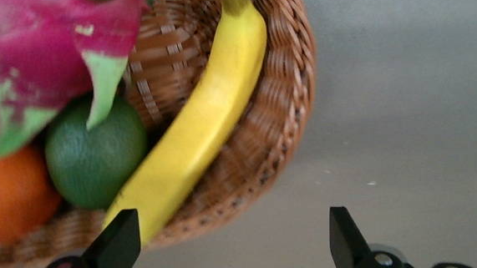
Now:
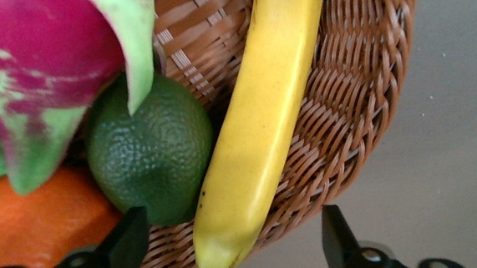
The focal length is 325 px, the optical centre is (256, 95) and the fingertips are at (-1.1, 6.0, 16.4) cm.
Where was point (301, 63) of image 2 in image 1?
[223, 124]
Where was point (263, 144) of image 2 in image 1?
[175, 173]
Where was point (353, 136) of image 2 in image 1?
[243, 186]
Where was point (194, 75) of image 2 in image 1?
[149, 102]
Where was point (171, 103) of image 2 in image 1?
[120, 125]
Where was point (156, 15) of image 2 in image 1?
[135, 50]
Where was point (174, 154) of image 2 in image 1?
[109, 163]
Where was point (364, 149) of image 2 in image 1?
[249, 198]
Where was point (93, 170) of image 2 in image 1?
[47, 156]
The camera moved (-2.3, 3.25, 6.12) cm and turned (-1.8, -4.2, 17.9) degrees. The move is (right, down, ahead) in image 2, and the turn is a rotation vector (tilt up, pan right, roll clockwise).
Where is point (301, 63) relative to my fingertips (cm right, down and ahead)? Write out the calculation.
Match in image 1: (223, 124)
Lens distortion: small
Corrected for the turn = (223, 124) rotated by (1.8, 4.2, -17.9) degrees = (255, 119)
Parallax in y = 119 - 63 = 56 px
Pixels from centre = 119 - 95 = 24 px
Depth = (focal length * move down - pixels from centre * move ahead) / parallax = (325 * 3.25 - 24 * 6.12) / 56 = (1056.25 - 146.88) / 56 = 909.37 / 56 = 16.2 cm
Right of the camera = (x - centre x) * depth / focal length = (301 - 256) * 16.2 / 325 = 2.2 cm
Down from the camera = (y - centre y) * depth / focal length = (63 - 95) * 16.2 / 325 = -1.6 cm
From the fingertips = (right, down, depth) - fingertips = (2.2, -1.6, 16.2) - (-1.1, 6.0, 16.4) = (3.3, -7.6, -0.2) cm
Would the fingertips close on that exact spot? no
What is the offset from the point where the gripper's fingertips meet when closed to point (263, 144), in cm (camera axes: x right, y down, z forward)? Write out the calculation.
Match in image 1: (175, 173)
Lens distortion: small
Corrected for the turn = (175, 173) rotated by (1.8, 4.2, -17.9) degrees = (226, 179)
Parallax in x = 226 - 263 = -37 px
Pixels from centre = 226 - 256 = -30 px
Depth = (focal length * move right - pixels from centre * move ahead) / parallax = (325 * (-2.3) - (-30) * 6.12) / (-37) = (-747.5 - (-183.6)) / (-37) = -563.9 / (-37) = 15.2 cm
Right of the camera = (x - centre x) * depth / focal length = (263 - 256) * 15.2 / 325 = 0.3 cm
Down from the camera = (y - centre y) * depth / focal length = (144 - 95) * 15.2 / 325 = 2.3 cm
From the fingertips = (right, down, depth) - fingertips = (0.3, 2.3, 15.2) - (-1.1, 6.0, 16.4) = (1.4, -3.7, -1.2) cm
Would the fingertips close on that exact spot? no
